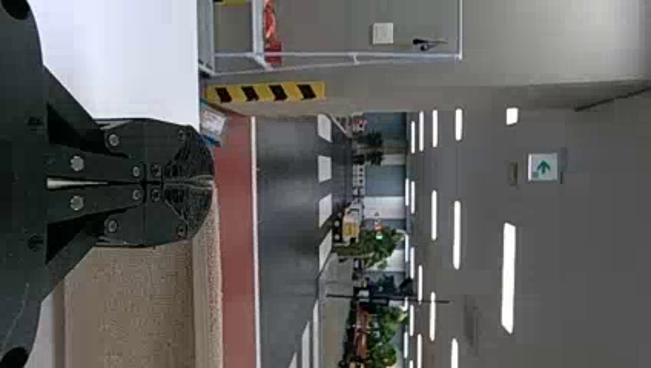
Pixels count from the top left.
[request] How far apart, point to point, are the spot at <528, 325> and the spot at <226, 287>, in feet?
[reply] Approx. 10.1 ft.
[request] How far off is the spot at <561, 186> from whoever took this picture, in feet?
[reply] Approx. 9.2 ft.
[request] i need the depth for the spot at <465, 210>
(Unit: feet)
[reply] Approx. 18.9 ft.
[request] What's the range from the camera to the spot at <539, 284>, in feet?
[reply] Approx. 10.5 ft.
